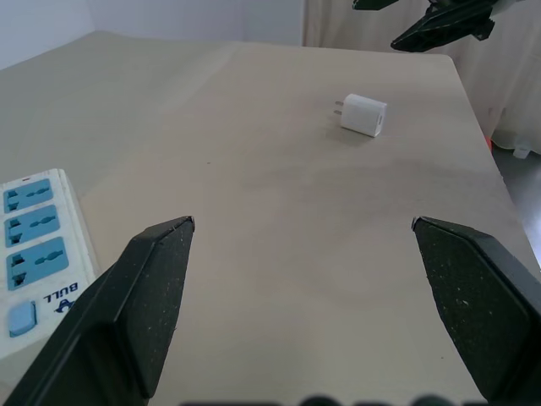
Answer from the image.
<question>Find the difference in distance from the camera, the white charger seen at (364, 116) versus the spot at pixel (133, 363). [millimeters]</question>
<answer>The white charger seen at (364, 116) is more remote from the camera than the spot at pixel (133, 363) by 319 millimeters.</answer>
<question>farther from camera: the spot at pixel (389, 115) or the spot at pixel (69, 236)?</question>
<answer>In terms of distance to the camera, between the spot at pixel (389, 115) and the spot at pixel (69, 236) the larger belongs to the spot at pixel (389, 115).</answer>
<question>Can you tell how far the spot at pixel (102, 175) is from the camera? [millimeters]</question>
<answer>From the viewpoint of this photo, the spot at pixel (102, 175) is 347 millimeters away.</answer>
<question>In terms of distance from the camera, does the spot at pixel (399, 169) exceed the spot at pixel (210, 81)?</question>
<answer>nope</answer>
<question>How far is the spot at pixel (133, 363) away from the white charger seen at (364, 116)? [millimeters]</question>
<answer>The Euclidean distance from the spot at pixel (133, 363) to the white charger seen at (364, 116) measures 370 millimeters.</answer>
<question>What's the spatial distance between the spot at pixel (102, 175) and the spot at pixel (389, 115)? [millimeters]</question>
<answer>The estimated distance from the spot at pixel (389, 115) to the spot at pixel (102, 175) is 356 millimeters.</answer>
